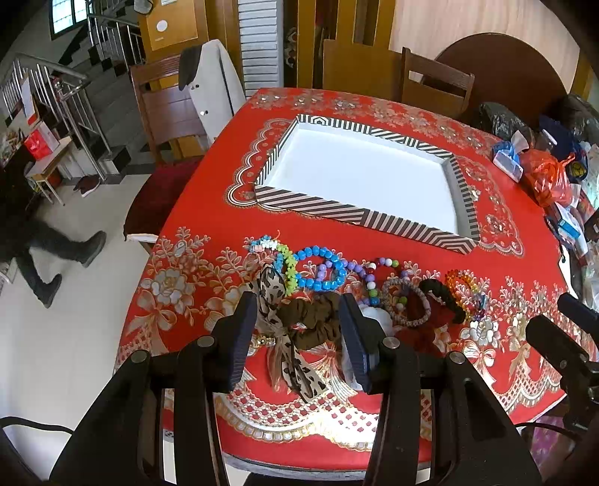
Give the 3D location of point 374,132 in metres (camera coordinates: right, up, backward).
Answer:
(0.152, 0.219, -0.392)

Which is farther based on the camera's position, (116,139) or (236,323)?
(116,139)

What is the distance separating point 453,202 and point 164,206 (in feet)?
2.843

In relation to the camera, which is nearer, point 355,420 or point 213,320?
point 355,420

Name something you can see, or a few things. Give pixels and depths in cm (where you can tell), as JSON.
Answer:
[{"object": "leopard-print bow", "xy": [281, 330], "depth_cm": 21.2}, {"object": "person", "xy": [59, 245]}, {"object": "striped tray", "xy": [310, 203], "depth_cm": 29.1}, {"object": "white coat", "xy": [213, 89], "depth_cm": 70.1}]

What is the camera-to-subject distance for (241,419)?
0.575ft

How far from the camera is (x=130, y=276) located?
3.430 ft

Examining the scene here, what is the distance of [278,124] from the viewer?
45.0 cm

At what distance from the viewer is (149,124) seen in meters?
0.750

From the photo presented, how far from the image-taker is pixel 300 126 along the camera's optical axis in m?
0.424

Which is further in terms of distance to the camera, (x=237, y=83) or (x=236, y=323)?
(x=237, y=83)

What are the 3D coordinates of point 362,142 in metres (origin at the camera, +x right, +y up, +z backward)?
(0.130, 0.202, -0.410)

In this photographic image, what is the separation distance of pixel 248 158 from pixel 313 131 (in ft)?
0.484

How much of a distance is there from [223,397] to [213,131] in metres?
0.926

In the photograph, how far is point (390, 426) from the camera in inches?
1.65

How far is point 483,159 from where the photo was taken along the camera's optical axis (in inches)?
17.48

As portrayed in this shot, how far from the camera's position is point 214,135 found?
83.6 centimetres

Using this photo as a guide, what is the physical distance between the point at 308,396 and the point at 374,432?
94 millimetres
